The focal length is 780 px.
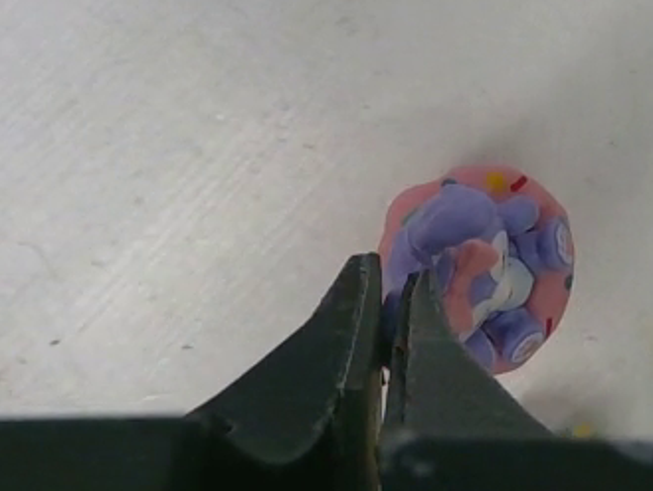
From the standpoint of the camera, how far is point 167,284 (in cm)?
29.6

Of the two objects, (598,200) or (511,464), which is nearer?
(511,464)

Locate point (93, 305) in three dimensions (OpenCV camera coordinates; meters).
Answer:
(-0.084, 0.021, 0.298)

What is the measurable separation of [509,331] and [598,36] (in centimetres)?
13.6

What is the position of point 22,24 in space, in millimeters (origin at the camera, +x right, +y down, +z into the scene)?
(-110, -81, 292)

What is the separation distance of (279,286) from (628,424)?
0.466 ft

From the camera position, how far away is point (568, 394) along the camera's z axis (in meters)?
0.29

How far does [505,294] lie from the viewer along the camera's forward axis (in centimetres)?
19.9

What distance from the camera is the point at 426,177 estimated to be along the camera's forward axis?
287 mm

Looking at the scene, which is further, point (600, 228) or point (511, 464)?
point (600, 228)

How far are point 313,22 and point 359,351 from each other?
0.687 feet

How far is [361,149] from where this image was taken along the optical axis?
0.29 m

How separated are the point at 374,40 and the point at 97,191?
0.12m

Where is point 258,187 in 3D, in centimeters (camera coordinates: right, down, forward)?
(-2.4, -2.2, 29.1)

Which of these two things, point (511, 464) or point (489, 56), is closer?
point (511, 464)

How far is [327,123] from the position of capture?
288 mm

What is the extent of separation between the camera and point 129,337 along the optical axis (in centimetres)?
29.8

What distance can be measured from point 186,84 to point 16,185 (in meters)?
0.07

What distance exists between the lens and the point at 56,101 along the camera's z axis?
0.29 metres

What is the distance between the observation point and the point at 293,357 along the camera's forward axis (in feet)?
0.32

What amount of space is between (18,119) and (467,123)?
164 mm
